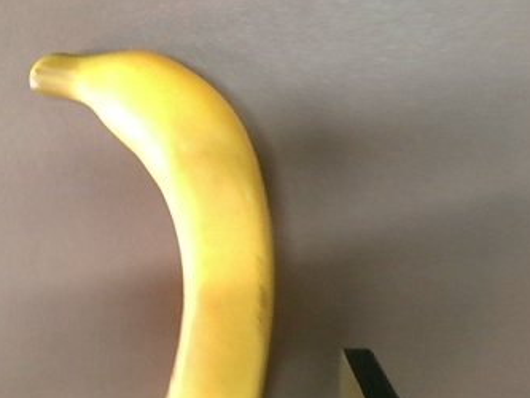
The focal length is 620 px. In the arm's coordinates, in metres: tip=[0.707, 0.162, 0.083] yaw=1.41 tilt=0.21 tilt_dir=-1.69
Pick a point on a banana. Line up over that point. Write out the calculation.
Banana: pixel (169, 117)
Going straight down, the gripper lands at: (201, 297)
Error right in the picture ~ -0.012 m
Error up in the picture ~ 0.062 m
Picture right, in the arm's axes = (cos(yaw), sin(yaw)) = (cos(1.41), sin(1.41)) = (0.160, 0.987)
Picture up, in the arm's axes = (-sin(yaw), cos(yaw)) = (-0.987, 0.160)
Move = error right * picture right + error up * picture up = -0.012 * (0.160, 0.987) + 0.062 * (-0.987, 0.160) = (-0.063, -0.002) m
Goal = tip + move = (0.707, 0.162) + (-0.063, -0.002) = (0.644, 0.160) m
Distance to move = sqrt((-0.063)**2 + (-0.002)**2) = 0.063 m
Lined up before the move (within 0.02 m)? 0.063 >= 0.02, so no
